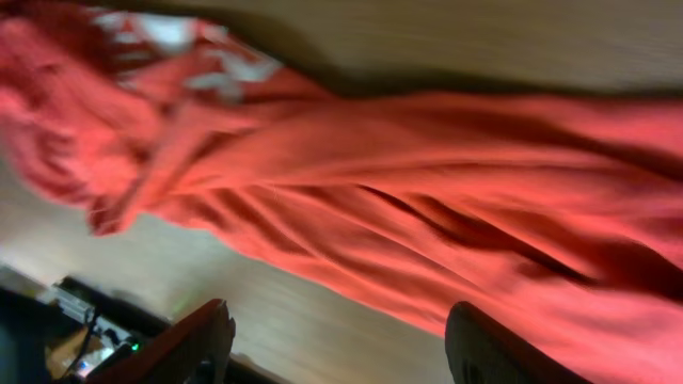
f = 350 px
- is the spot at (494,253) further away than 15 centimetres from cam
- yes
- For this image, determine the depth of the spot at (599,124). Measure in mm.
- about 158 millimetres
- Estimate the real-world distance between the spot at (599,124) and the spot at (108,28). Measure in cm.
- about 32.6 centimetres
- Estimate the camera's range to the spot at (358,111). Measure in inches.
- about 7.8 inches
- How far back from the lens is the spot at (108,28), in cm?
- about 26.1 centimetres
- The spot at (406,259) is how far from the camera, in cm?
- about 23.6 centimetres
